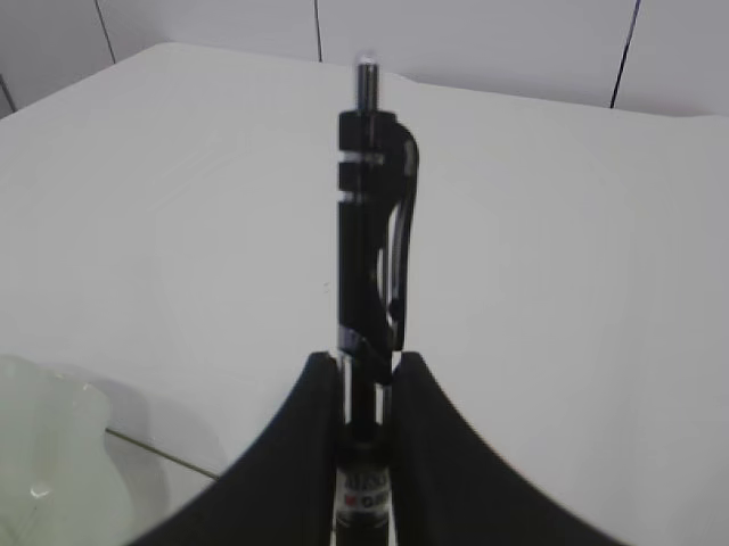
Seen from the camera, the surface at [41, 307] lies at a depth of 0.435 meters.
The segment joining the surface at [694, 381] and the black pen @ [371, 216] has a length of 0.345 meters.
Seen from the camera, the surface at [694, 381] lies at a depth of 0.363 meters.
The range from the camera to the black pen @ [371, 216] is 0.105 meters.
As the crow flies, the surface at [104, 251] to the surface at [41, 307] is 0.071 meters.
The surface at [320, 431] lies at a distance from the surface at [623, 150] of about 0.599 meters.
